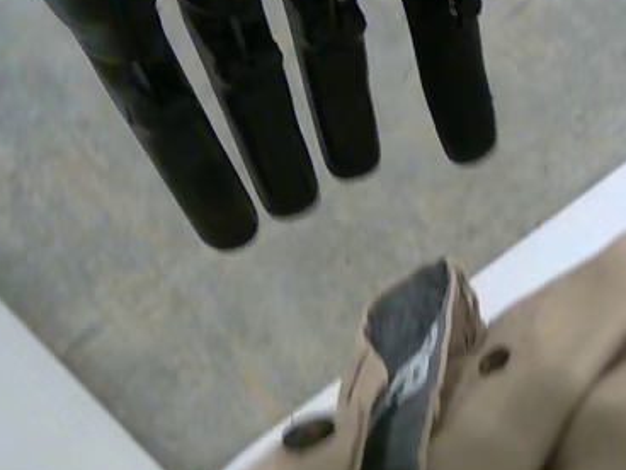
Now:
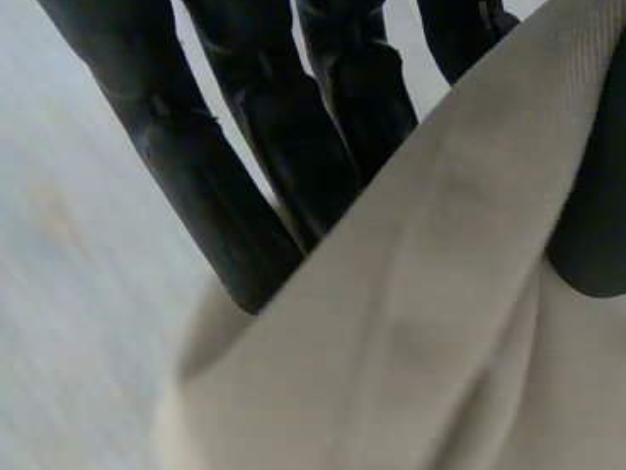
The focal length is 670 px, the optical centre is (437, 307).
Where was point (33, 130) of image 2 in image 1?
out of view
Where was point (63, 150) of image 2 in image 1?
out of view
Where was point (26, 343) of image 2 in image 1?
out of view
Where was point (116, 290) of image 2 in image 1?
out of view
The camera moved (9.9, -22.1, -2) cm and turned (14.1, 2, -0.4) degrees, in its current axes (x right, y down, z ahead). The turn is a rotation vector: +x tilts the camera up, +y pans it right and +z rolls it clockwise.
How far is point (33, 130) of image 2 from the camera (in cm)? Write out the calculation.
Match in image 1: out of view, so can't triangulate
Estimated depth ≈ 48.0 cm
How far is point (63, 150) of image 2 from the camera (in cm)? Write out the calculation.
Match in image 1: out of view, so can't triangulate
Estimated depth ≈ 48.7 cm
